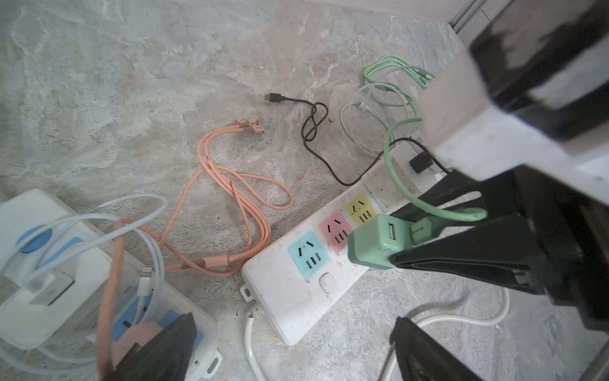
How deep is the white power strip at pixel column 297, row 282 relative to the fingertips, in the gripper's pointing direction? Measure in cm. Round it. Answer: Depth-wise, along the approach, the white power strip at pixel column 297, row 282 lies in front of the fingers by 9 centimeters.
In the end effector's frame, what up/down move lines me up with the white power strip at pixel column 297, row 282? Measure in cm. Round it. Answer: The up/down move of the end effector in its own frame that lines it up with the white power strip at pixel column 297, row 282 is 7 centimeters down.
